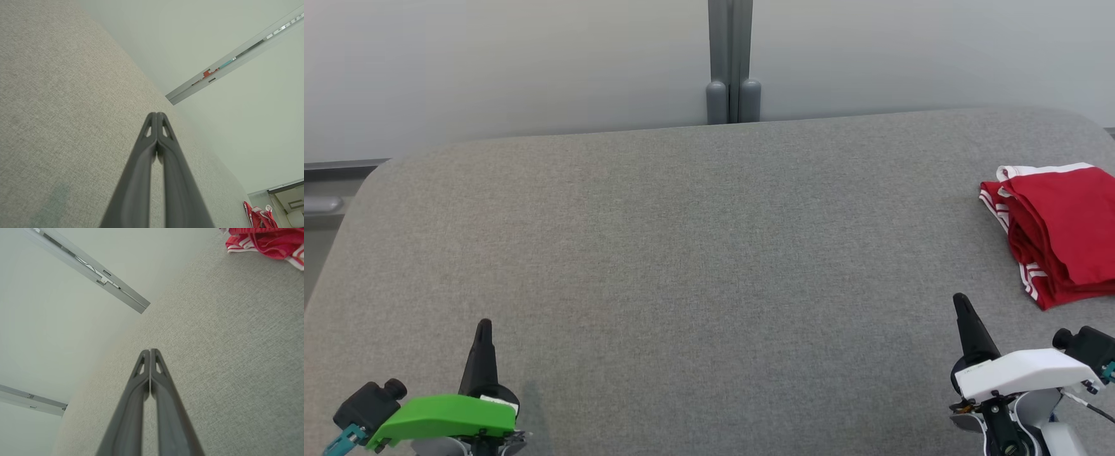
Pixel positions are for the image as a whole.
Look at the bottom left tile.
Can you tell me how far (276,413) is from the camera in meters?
0.130

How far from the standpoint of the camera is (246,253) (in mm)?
231

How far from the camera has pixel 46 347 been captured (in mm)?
845

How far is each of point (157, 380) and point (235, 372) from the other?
0.124 metres

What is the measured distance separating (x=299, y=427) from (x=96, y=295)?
739mm

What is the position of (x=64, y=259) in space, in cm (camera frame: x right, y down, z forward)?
(-34.6, -32.7, 59.4)

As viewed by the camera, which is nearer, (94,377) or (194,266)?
(194,266)

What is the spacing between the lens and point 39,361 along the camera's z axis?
0.901 metres

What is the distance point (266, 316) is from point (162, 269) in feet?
1.884

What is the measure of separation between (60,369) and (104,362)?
2.138 feet

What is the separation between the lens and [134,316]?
30.86 inches

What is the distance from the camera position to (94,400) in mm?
402

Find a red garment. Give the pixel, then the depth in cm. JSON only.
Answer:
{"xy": [287, 242], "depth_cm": 16.3}

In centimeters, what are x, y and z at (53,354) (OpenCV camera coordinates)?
(-57.9, 7.8, 88.3)

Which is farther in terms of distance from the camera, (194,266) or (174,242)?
(174,242)

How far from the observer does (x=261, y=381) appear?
147 millimetres

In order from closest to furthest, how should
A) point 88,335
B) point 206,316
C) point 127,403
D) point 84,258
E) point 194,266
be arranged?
point 127,403 → point 206,316 → point 194,266 → point 84,258 → point 88,335

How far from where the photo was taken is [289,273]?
0.168 meters
